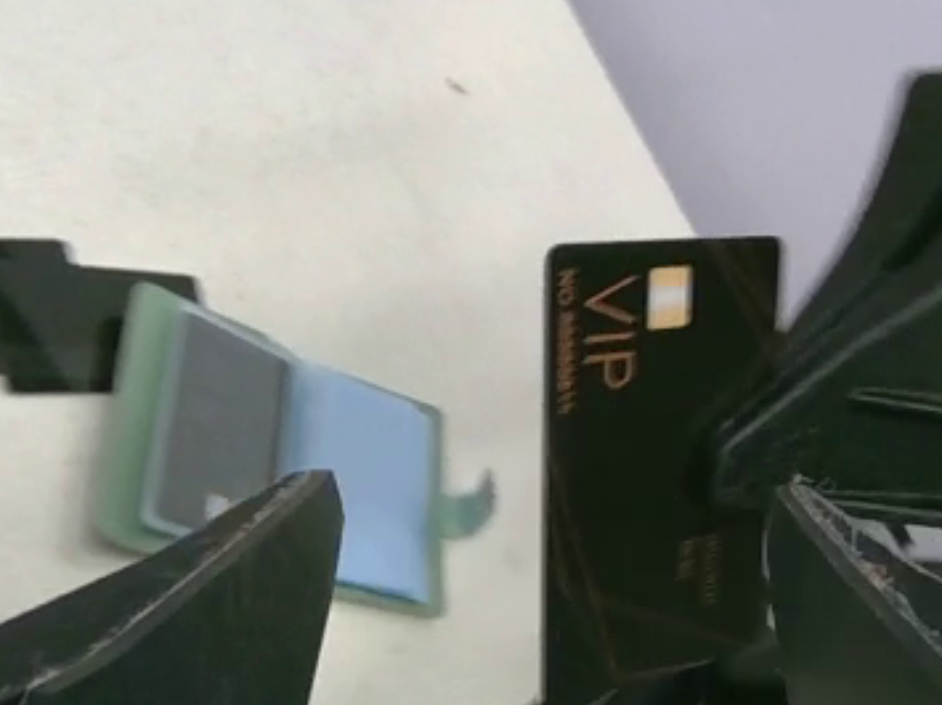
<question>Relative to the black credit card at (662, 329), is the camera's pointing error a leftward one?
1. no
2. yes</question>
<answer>2</answer>
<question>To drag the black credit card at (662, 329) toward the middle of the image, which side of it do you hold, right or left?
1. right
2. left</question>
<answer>2</answer>
